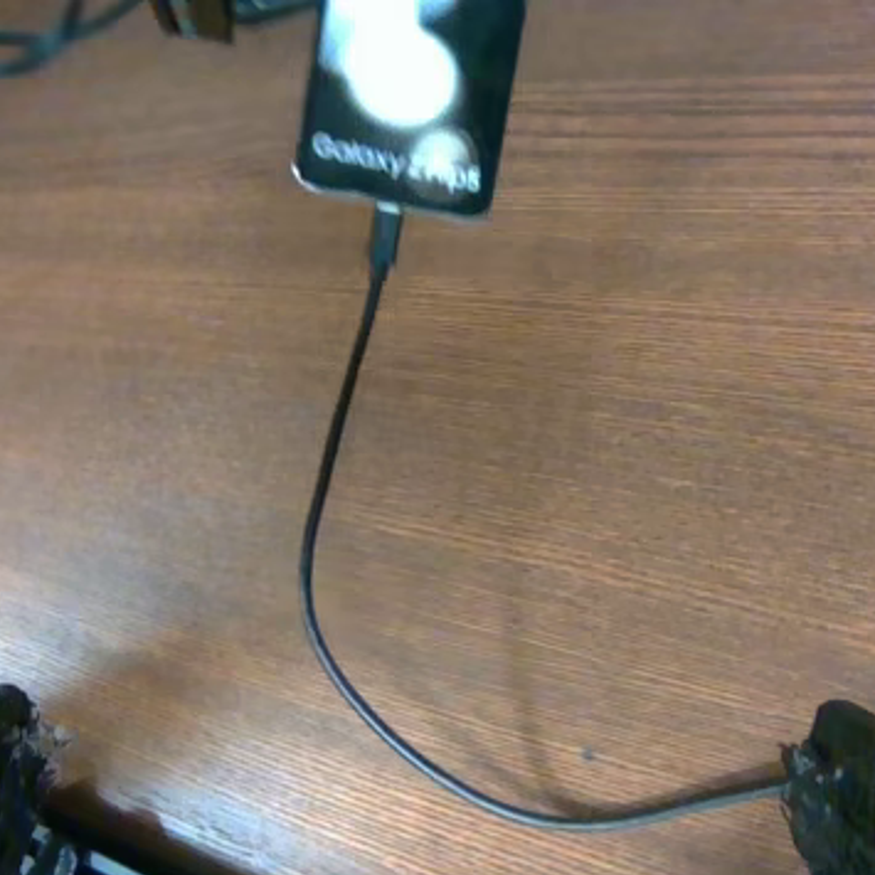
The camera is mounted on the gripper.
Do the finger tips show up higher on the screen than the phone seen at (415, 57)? Nope.
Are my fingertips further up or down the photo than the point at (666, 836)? Up.
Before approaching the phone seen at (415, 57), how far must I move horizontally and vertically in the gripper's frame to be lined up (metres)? Left: 0.005 m, up: 0.077 m.
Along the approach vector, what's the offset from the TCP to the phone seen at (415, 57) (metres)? 0.226 m.
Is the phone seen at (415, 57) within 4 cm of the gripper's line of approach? Nope.
